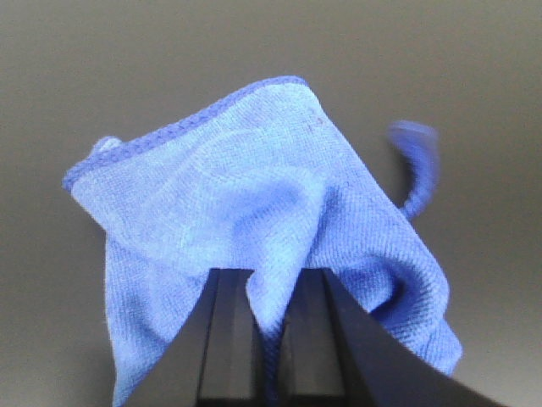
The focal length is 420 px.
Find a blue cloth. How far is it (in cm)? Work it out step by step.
Position in the image: (255, 220)
Edge pixels: (106, 256), (409, 220)
Apparent size = sqrt((409 - 106)**2 + (256 - 220)**2) = 305 px
Real size ~ 10.5 cm
Distance from the camera = focal length * real size / apparent size = 420 * 10.5 / 305 = 14.5 cm
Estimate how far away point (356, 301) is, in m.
0.09
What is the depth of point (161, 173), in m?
0.15
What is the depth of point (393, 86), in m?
0.19
